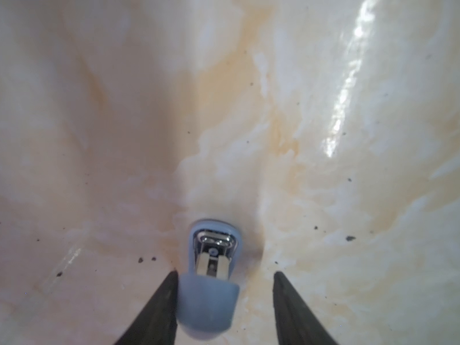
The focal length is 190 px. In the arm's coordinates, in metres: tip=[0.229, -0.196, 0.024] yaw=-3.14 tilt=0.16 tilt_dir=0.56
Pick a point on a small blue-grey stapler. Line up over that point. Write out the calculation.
Small blue-grey stapler: pixel (208, 301)
Going straight down, the gripper lands at: (225, 261)
Gap right in the picture ≈ -0.004 m
Gap up in the picture ≈ 0.013 m, after correcting for the viewing angle (in raw pixels, the point is below the landing spot)
Picture right, in the arm's axes = (cos(yaw), sin(yaw)) = (cos(-3.14), sin(-3.14)) = (-1.000, -0.002)
Picture up, in the arm's axes = (-sin(yaw), cos(yaw)) = (0.002, -1.000)
Move = gap right · picture right + gap up · picture up = -0.004 · (-1.000, -0.002) + 0.013 · (0.002, -1.000) = (0.004, -0.013) m
Target = tip + move = (0.229, -0.196) + (0.004, -0.013) = (0.233, -0.209) m
Length of the move = √(0.004² + (-0.013)²) = 0.014 m
Lined up before the move (within 0.02 m)? 0.014 < 0.02, so yes
